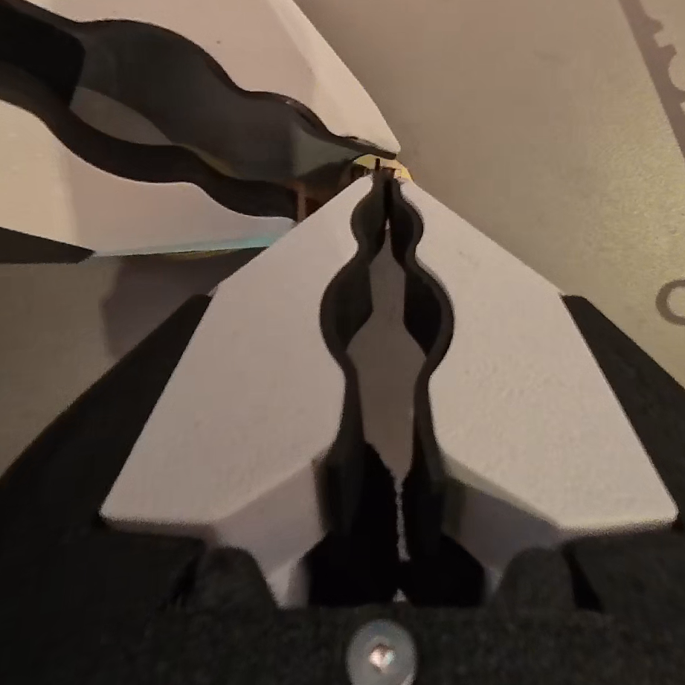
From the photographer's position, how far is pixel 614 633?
5.4 cm

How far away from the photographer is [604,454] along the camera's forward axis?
71 mm

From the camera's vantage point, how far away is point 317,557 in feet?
0.629

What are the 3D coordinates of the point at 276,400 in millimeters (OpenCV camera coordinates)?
(-8, 7, 81)

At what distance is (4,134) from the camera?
0.107 m

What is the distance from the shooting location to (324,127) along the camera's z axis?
13.2cm

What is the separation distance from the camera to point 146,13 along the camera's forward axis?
10.3 centimetres

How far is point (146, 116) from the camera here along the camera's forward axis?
0.168 metres

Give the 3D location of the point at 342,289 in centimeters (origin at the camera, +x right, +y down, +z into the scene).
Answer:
(0.1, -1.0, 10.0)

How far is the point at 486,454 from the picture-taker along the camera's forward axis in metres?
0.073

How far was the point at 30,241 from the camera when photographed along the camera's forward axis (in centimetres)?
12.2

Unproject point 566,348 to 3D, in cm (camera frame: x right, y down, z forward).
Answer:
(3.3, 0.0, 8.4)
